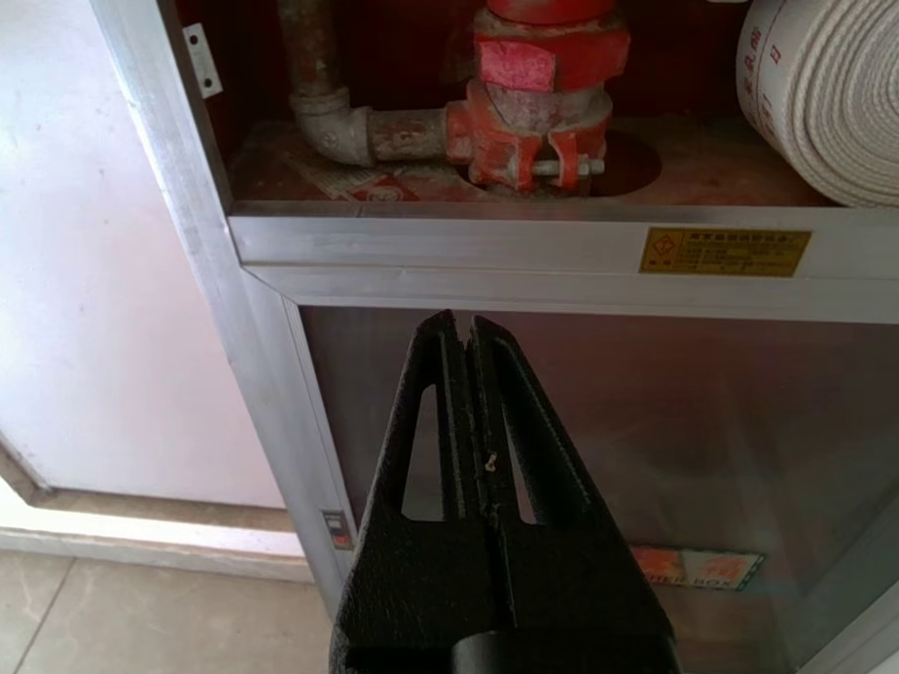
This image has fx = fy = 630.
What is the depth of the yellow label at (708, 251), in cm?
35.9
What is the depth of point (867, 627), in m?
0.698
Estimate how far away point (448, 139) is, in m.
0.411
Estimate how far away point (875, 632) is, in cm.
70.8
